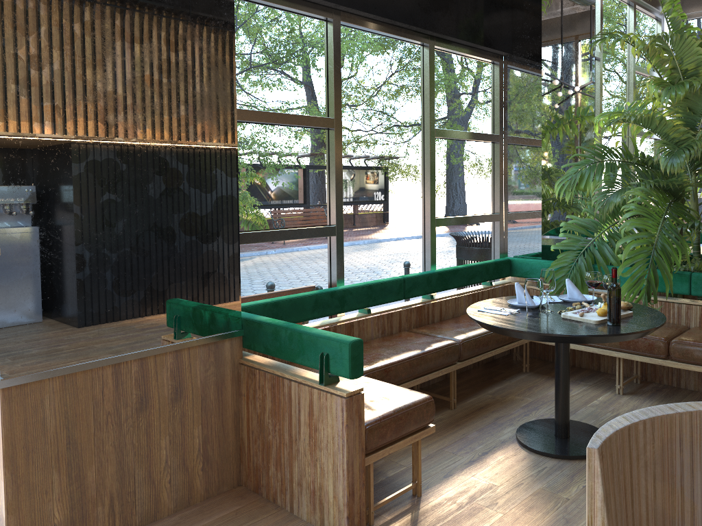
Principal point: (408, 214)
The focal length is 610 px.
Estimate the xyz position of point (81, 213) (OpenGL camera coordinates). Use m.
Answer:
(-1.32, 0.00, -2.45)

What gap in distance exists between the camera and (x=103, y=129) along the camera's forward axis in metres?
2.51

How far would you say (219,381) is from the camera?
2934mm

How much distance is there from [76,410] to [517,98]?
13.4ft

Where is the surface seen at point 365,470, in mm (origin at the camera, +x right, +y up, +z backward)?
(-185, -1088, -2579)

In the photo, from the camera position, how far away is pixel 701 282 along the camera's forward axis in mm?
4273

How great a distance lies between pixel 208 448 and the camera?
9.51ft

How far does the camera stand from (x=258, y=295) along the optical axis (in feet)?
11.8

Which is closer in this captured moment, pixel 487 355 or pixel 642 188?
pixel 487 355

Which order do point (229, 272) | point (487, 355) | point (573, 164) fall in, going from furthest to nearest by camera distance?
point (573, 164), point (487, 355), point (229, 272)

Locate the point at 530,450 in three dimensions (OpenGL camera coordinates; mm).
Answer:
(678, -1309, -3374)

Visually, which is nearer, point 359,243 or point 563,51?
point 359,243

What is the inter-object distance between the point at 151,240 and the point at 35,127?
0.64 m

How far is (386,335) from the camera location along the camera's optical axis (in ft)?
13.6

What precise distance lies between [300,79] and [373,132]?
702 mm

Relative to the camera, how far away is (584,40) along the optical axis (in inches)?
226

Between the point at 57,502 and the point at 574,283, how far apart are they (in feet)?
11.9

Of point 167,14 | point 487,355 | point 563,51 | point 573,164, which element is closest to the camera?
point 167,14

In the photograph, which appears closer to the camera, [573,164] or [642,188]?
[642,188]

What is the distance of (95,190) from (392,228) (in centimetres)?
230

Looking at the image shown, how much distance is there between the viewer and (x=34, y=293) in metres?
2.33

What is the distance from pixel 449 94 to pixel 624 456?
13.9ft

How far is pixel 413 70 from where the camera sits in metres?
4.59
